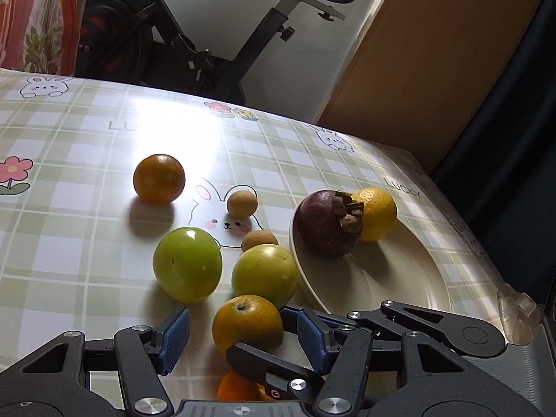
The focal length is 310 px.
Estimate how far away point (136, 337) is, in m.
0.095
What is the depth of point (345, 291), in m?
0.260
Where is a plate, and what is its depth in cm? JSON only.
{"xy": [374, 288], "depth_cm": 27.6}
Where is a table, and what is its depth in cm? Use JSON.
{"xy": [40, 251], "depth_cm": 19.0}
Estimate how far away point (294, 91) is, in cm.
126.6
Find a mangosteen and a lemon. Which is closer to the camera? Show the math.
Mangosteen: pixel (326, 223), depth ≈ 25.2 cm
Lemon: pixel (376, 214), depth ≈ 28.5 cm
Comparison: 25.2 < 28.5
Closer to the camera: mangosteen
